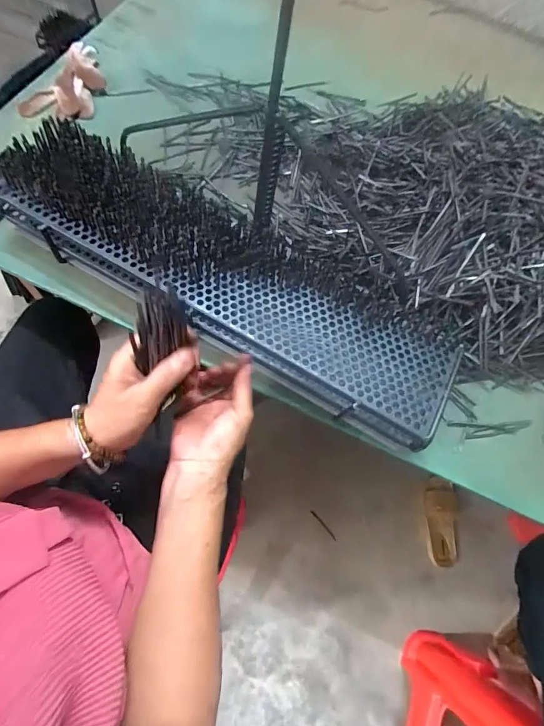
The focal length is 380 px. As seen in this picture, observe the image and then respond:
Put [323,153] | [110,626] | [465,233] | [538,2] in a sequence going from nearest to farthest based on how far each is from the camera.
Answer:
1. [110,626]
2. [465,233]
3. [323,153]
4. [538,2]

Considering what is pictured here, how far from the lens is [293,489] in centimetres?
104.2

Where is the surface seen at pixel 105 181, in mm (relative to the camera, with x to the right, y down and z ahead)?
(-201, -220, 466)

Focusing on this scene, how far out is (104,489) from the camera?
44.8cm

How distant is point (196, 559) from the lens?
333 millimetres

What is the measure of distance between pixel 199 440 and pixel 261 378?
158 mm

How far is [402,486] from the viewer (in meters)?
1.038

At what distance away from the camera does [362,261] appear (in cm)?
52.1

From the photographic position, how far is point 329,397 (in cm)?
46.9

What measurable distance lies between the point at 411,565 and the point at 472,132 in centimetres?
97.1

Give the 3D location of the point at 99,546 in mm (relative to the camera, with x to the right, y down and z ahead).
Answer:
(-173, 184, 386)

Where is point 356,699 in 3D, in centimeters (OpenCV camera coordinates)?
(19.6, 78.5, 89.8)

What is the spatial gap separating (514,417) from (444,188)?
1.078ft

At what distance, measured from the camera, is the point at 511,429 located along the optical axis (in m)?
0.526

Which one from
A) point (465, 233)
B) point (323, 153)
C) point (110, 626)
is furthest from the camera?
point (323, 153)

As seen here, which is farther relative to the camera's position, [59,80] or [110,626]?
[59,80]

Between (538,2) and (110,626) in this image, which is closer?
(110,626)

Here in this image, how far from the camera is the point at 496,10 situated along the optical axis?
0.914m

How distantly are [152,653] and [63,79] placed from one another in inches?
32.91

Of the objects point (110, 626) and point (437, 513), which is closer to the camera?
point (110, 626)

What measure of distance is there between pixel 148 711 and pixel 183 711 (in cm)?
2.7

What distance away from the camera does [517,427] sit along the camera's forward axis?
1.732ft

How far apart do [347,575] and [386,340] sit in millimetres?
774
